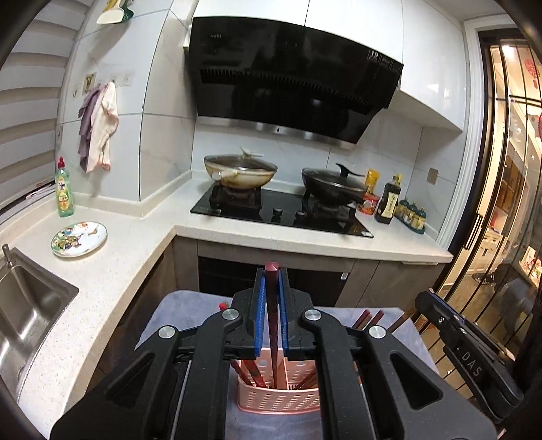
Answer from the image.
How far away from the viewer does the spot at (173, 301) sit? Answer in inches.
I'd say 17 inches.

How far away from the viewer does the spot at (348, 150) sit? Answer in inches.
I'd say 45 inches.

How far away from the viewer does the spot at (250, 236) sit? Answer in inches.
I'd say 26 inches.

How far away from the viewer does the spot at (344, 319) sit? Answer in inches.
I'd say 18 inches.

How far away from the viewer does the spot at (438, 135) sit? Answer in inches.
I'd say 37 inches.

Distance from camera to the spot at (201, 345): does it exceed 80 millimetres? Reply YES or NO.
NO

